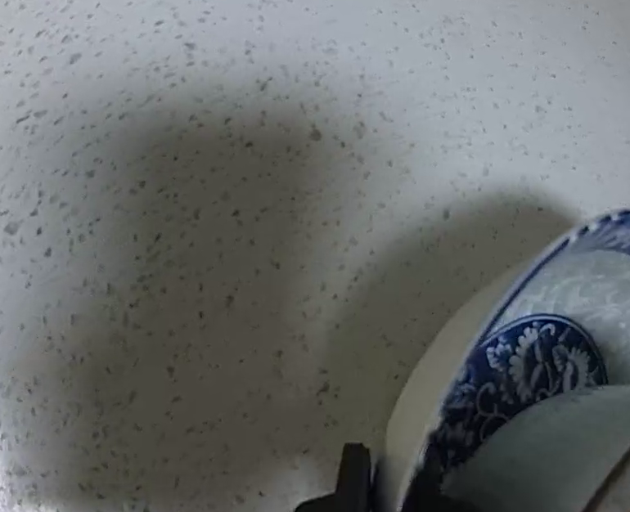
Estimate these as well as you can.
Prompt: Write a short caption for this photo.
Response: Patterned dish on a speckled surface

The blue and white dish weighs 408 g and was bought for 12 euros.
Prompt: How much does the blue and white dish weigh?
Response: 408 g

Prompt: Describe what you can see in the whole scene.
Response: A pale surface with small grey speckles fills most of the view, with soft dark shadows falling across it. At the lower right is part of a white dish with blue floral decoration inside, and a small black object is at the bottom edge next to it.

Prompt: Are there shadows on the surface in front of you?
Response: Yes, soft dark shadows fall across it.

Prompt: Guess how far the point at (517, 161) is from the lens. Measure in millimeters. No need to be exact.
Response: I'd say 177 mm.

